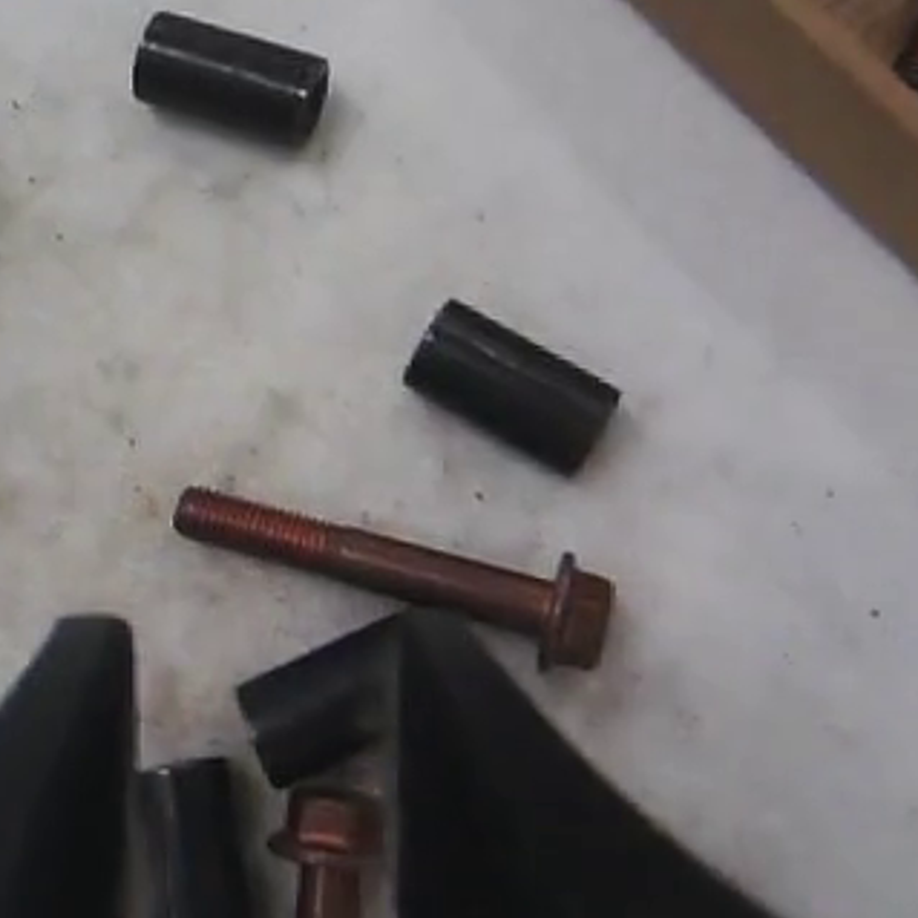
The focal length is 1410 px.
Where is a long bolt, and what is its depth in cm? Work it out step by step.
Position in the image: (389, 565)
Opposite edges: (235, 495), (607, 626)
Size in pixels = √((607 - 235)² + (626 - 495)²) = 394 px
Real size ≈ 6.6 cm
Depth = focal length · real size / size in pixels = 1410 · 6.6 / 394 = 23.6 cm
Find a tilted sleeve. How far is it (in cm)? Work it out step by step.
Position in the image: (332, 694)
Opposite edges: (311, 650), (358, 752)
Size in pixels = √((358 - 311)² + (752 - 650)²) = 112 px
Real size ≈ 1.7 cm
Depth = focal length · real size / size in pixels = 1410 · 1.7 / 112 = 21.4 cm
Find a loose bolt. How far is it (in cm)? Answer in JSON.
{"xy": [323, 910], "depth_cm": 21.8}
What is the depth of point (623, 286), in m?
0.254
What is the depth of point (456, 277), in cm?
25.7
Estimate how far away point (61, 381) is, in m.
0.257
